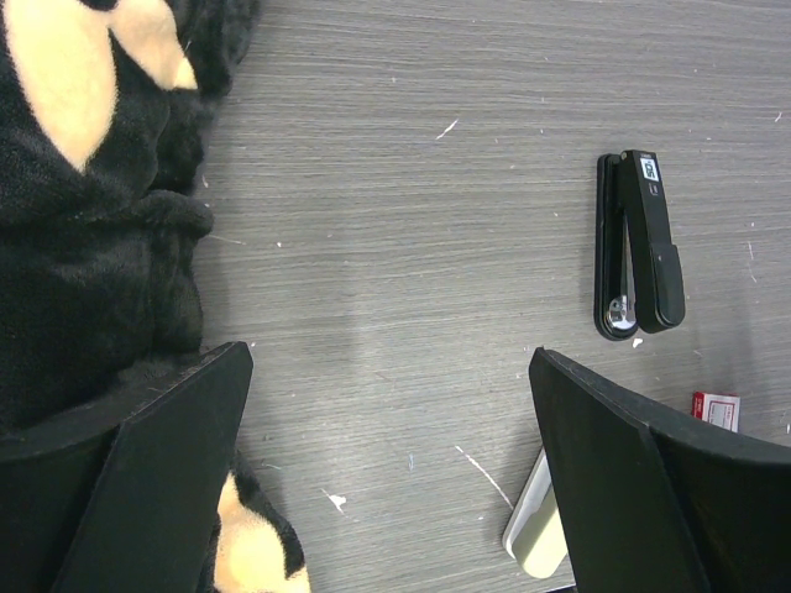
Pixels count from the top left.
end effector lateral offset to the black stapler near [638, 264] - right 0.187 m
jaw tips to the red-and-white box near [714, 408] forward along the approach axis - 0.116 m
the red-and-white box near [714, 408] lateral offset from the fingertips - right 0.287 m
